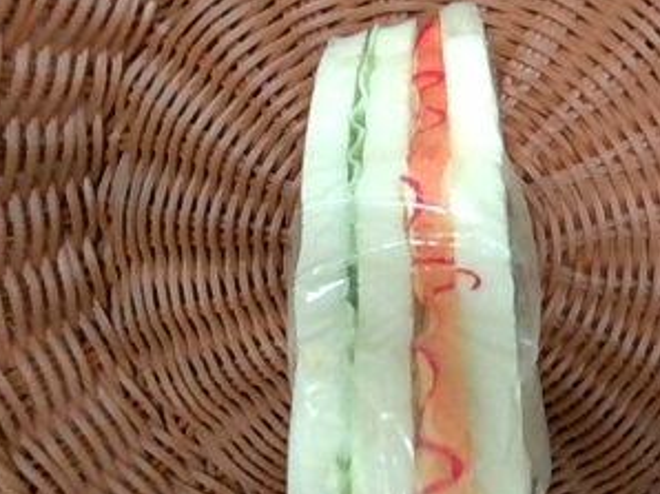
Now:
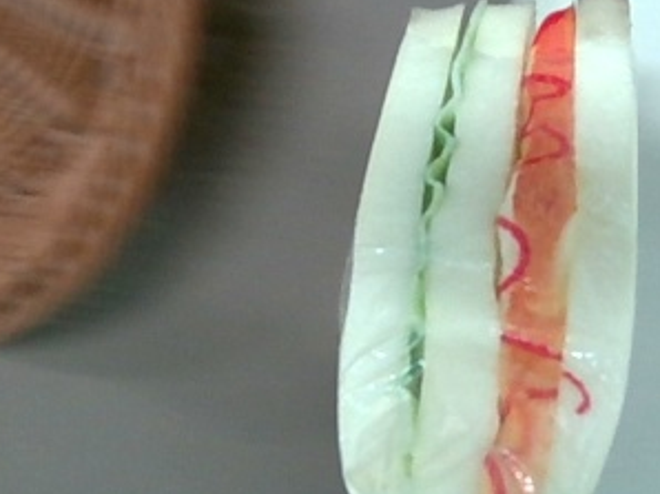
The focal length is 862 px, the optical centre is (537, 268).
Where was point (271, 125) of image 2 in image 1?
out of view
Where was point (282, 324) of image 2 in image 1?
out of view
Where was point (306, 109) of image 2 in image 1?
out of view
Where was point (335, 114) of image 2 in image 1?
out of view
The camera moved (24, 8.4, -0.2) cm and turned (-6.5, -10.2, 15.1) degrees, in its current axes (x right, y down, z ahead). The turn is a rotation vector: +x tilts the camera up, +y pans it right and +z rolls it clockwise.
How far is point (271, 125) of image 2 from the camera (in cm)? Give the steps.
Same point in image 1: out of view, so can't triangulate
Depth ≈ 28.8 cm
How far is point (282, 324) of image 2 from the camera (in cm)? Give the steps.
Same point in image 1: out of view, so can't triangulate
Depth ≈ 31.3 cm
